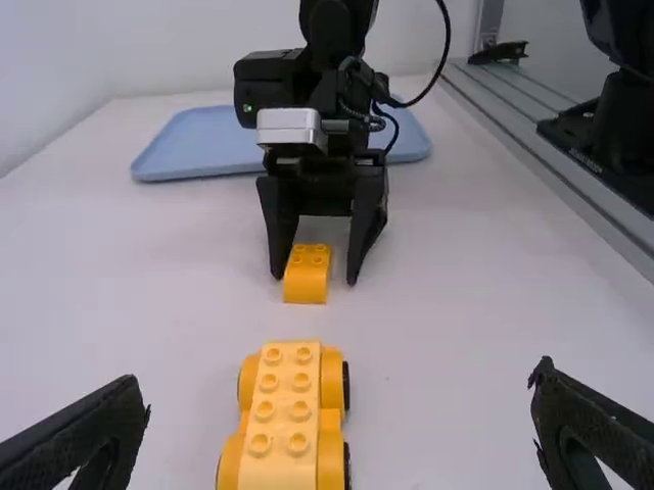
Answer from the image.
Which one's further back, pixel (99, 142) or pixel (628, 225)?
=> pixel (99, 142)
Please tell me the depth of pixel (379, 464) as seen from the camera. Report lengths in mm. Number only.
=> 201
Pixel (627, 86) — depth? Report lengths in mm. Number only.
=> 321
